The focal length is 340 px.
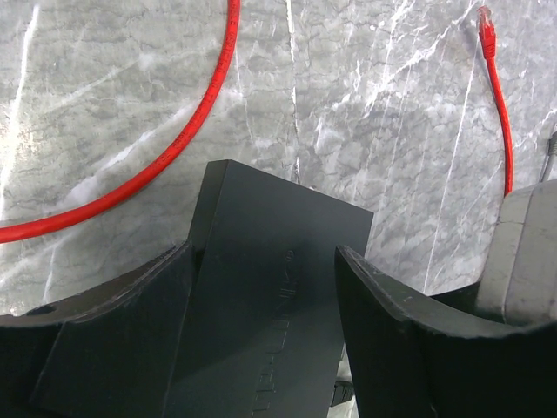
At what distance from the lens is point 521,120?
35.8 centimetres

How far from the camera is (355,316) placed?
0.363 ft

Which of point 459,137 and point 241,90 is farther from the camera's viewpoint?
point 459,137

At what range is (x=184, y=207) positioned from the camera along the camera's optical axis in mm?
167

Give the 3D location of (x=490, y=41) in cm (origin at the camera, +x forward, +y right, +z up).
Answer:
(30.4, 19.2, 15.3)

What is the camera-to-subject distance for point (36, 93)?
0.131m

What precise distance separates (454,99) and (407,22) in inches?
3.18

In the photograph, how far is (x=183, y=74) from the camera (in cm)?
16.2

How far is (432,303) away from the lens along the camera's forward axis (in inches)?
3.34

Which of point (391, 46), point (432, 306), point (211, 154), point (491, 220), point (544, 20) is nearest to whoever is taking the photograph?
point (432, 306)

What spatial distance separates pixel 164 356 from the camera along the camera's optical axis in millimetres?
114

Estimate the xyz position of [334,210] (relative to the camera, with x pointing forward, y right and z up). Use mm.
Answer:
(184, 31, 1)

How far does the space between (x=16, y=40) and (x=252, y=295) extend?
0.454 ft

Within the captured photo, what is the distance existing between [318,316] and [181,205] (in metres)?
0.092

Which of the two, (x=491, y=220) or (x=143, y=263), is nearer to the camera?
(x=143, y=263)

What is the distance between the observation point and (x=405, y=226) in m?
0.261

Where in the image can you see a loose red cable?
(187, 131)

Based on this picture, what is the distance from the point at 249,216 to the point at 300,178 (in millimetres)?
61
